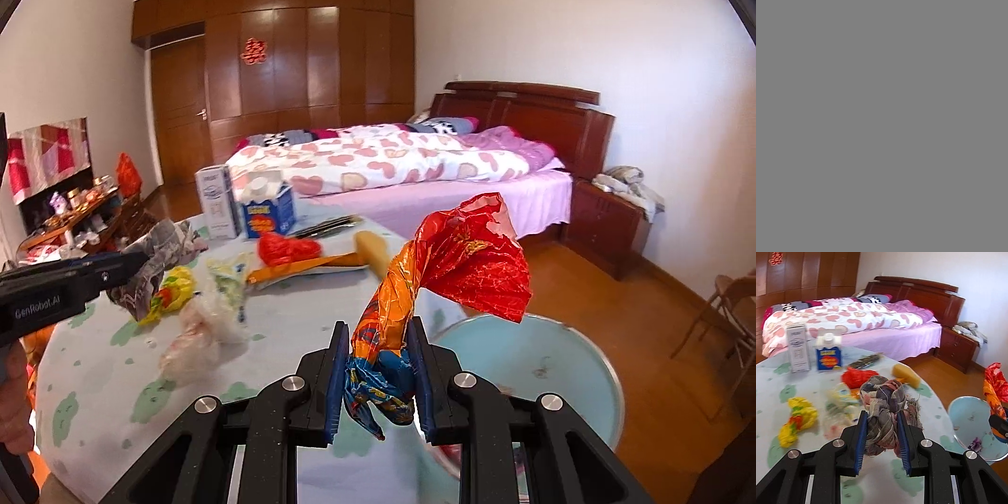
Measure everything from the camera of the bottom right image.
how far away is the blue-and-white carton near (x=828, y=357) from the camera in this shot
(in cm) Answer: That's 39.1 centimeters.
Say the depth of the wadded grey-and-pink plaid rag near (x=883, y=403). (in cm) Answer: That's 12.0 centimeters.
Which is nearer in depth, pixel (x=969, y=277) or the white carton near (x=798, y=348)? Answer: Closer: the white carton near (x=798, y=348)
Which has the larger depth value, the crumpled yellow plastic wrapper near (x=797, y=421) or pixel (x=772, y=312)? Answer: My answer is pixel (x=772, y=312).
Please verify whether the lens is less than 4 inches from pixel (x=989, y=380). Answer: no
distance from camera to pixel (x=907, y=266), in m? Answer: About 2.172 meters.
